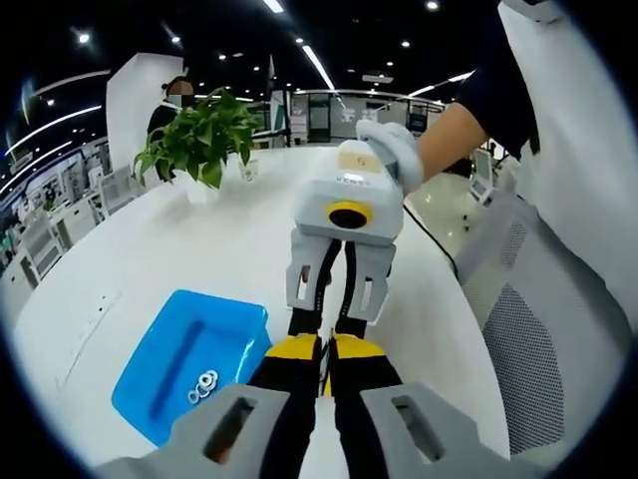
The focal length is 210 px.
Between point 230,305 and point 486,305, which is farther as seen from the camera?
point 486,305

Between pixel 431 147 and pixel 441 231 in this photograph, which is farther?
pixel 441 231

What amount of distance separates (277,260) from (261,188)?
414mm

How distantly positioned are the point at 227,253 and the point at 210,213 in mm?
230

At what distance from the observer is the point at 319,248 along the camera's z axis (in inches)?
6.45

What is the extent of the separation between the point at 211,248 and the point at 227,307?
0.697 feet

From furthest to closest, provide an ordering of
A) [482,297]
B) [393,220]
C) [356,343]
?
[482,297], [393,220], [356,343]

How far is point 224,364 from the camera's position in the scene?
0.174 meters

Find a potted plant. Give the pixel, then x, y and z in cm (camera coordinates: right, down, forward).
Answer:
[200,140], at (-28.3, -23.1, 38.6)

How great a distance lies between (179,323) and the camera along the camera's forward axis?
0.189 m

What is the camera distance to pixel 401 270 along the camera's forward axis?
1.014ft

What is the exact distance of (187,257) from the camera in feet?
1.097

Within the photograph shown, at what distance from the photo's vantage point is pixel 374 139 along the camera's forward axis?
124 mm

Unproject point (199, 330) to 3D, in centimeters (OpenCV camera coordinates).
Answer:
(-15.0, 11.0, 20.7)

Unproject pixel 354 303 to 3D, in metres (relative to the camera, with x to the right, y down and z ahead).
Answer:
(0.023, 0.047, 0.149)

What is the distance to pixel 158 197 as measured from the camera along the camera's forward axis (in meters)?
0.690

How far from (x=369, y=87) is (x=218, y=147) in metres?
5.989

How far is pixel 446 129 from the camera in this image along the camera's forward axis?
0.194m
